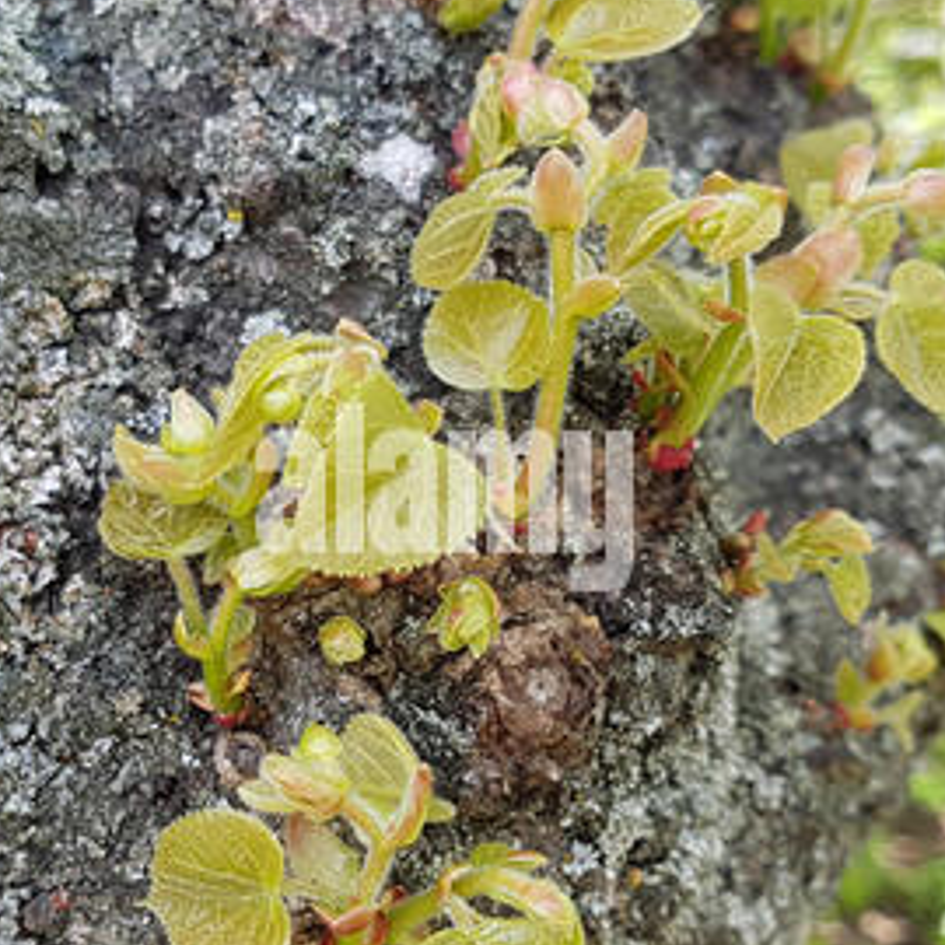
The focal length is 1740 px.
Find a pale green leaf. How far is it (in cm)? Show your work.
Position in the image: (376, 498)
Edge pixels: (243, 582), (453, 449)
Size in pixels = sqrt((453 - 243)^2 + (582 - 449)^2) = 249 px
Actual size ≈ 3.8 cm
Depth = focal length * actual size / size in pixels = 1740 * 3.8 / 249 = 26.6 cm
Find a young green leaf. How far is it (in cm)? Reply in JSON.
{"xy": [222, 901], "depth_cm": 28.0}
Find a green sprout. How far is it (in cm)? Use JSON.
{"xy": [362, 894], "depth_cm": 28.5}
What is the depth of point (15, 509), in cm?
31.5
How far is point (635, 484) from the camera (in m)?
0.341
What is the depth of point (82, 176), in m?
0.335
